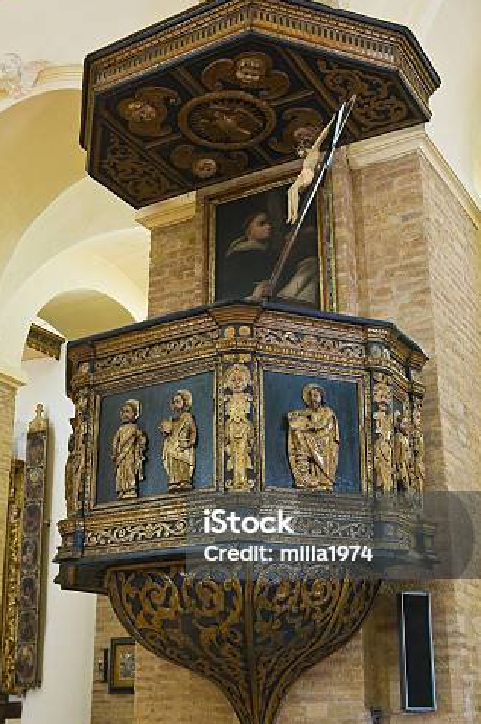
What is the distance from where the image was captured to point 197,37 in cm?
505

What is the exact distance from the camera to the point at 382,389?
15.3 ft

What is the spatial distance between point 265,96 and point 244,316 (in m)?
1.62

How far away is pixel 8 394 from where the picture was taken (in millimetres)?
9545

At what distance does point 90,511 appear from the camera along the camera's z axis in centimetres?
462

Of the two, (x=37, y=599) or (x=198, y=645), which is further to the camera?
(x=37, y=599)

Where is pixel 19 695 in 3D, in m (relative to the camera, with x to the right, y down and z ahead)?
(-2.84, 4.27, 12.57)

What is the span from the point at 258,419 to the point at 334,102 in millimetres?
2053

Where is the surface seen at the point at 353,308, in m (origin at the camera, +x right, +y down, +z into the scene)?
(0.65, -0.31, 5.64)

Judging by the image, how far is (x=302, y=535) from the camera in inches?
166

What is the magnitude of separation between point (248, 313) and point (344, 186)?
5.85 feet

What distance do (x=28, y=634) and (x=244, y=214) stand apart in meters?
8.58

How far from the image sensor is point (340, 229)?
5.78 m

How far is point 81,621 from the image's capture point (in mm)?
12902

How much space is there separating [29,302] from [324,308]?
5738 millimetres

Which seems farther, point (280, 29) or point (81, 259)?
point (81, 259)

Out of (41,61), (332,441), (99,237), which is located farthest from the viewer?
(99,237)

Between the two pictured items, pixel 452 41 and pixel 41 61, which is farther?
pixel 41 61

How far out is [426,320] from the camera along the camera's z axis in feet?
18.1

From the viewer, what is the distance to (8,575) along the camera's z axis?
1324cm

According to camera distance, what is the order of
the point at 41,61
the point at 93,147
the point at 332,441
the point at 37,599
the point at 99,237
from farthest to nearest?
1. the point at 37,599
2. the point at 99,237
3. the point at 41,61
4. the point at 93,147
5. the point at 332,441

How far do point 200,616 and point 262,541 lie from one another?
57 centimetres

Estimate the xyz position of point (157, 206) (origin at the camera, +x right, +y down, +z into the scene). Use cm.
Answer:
(-55, -104, 661)
